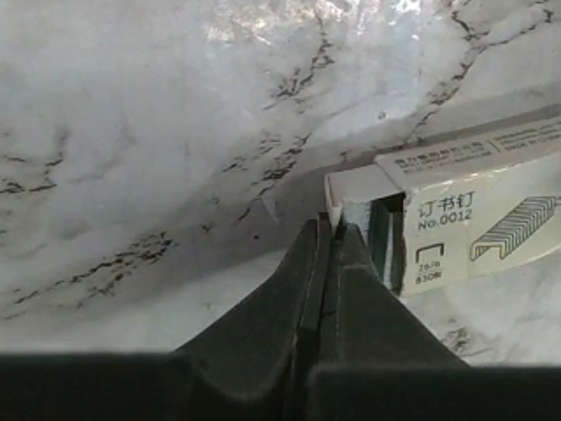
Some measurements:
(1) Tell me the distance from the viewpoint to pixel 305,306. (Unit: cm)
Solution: 9.7 centimeters
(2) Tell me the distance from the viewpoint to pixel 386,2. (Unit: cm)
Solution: 13.5 centimeters
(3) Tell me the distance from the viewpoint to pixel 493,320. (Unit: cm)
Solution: 19.7 centimeters
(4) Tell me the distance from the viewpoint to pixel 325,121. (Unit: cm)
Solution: 14.5 centimeters
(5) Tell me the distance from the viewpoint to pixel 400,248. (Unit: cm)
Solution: 14.7 centimeters
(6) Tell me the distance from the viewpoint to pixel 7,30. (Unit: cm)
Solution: 11.6 centimeters
